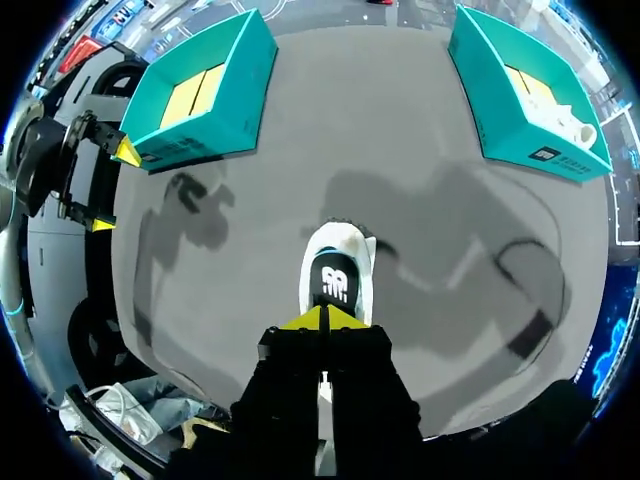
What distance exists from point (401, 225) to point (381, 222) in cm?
3.1

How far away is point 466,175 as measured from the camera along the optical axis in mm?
283

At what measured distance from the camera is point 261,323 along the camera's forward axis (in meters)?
0.337

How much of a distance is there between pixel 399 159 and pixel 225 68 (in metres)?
0.306

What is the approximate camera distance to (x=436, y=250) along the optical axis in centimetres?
29.0

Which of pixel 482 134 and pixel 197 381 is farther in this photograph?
pixel 197 381

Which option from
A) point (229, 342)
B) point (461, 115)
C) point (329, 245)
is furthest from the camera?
point (229, 342)

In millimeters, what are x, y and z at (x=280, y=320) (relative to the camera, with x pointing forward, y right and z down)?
(330, -74, 151)

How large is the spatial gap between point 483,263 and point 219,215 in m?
0.471

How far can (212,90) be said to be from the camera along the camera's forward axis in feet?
1.260

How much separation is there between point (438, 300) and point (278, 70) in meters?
0.541

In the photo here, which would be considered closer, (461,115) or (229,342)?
(461,115)

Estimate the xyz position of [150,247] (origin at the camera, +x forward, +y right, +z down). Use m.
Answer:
(0.406, -0.444, 0.043)

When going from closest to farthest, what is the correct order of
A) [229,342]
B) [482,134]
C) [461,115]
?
[482,134] < [461,115] < [229,342]

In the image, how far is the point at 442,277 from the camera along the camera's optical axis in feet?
0.936

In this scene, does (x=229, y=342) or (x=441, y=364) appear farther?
(x=229, y=342)

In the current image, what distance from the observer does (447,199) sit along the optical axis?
11.38 inches

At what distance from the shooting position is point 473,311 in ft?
0.884

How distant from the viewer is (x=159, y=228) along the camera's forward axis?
40.0 cm

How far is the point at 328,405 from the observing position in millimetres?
304

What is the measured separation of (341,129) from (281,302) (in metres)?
0.304

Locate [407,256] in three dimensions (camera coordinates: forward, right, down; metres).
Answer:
(0.298, 0.123, 0.039)

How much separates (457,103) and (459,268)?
11.78 inches
